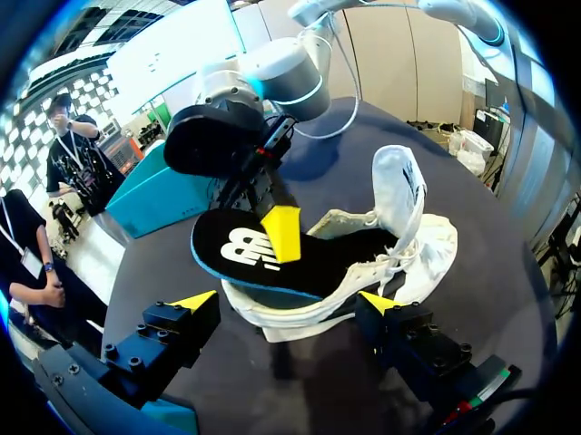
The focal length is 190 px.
**Check: pixel [386, 289] nearer than 7 cm to camera?**
Nope

**Which sits further from the lens, pixel [216, 265] or pixel [233, 189]?**
pixel [233, 189]

**Distance of pixel [216, 228] from the lens? Answer in centimeters. Digits only.**
12.3

**Compute the depth of pixel [312, 217] in camera coordinates. Answer in centimeters. Digits only.**
33.1

**I need the actual distance from pixel [452, 193] to pixel [386, 289], not the on-screen one. Answer in centimeters. Digits only.**
28.6

**In the actual world, pixel [216, 228] is how far from pixel [312, 217]? Answer in centimeters. Digits only.**
22.7

**From where this photo was taken, how far away is pixel [452, 193]? Answer in centimeters. Digits only.**
27.6

**Give me the range from the camera to pixel [303, 292]. Answer in centimeters. Digits only.**
13.3

